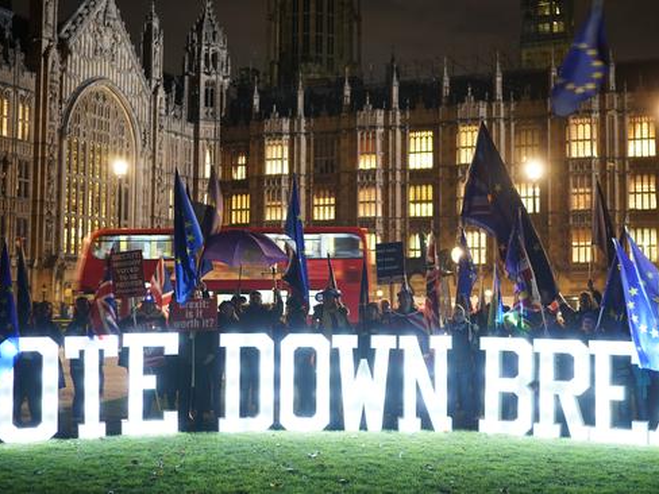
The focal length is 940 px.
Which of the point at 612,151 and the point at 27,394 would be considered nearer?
the point at 27,394

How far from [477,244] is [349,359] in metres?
42.1

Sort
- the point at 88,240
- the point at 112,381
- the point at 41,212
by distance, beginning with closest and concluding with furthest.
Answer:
the point at 112,381 < the point at 88,240 < the point at 41,212

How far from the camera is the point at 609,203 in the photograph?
5177 centimetres

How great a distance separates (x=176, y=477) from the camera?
34.7 feet

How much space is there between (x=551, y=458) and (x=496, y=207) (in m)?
4.47

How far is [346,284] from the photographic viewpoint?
3188cm

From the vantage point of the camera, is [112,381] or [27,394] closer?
[27,394]

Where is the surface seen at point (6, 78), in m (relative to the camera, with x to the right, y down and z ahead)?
(-15.81, -8.22, 46.75)

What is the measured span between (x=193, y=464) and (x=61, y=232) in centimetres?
4030

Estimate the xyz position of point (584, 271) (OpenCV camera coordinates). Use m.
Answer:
(14.10, 1.38, 51.76)

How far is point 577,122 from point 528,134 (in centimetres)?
282

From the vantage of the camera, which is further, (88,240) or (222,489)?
(88,240)

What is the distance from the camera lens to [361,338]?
48.9ft

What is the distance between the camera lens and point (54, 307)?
47.8 m

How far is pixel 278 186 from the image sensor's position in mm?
58438

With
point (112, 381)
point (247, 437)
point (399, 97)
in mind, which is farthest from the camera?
point (399, 97)

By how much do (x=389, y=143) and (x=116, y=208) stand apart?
54.1ft

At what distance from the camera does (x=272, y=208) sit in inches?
2321

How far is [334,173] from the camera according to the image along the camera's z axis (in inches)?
2290

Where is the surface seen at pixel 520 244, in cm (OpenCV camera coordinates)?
(291, -3, 1426)

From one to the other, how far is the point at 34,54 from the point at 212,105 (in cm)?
1507

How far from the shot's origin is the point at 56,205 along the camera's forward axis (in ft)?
162
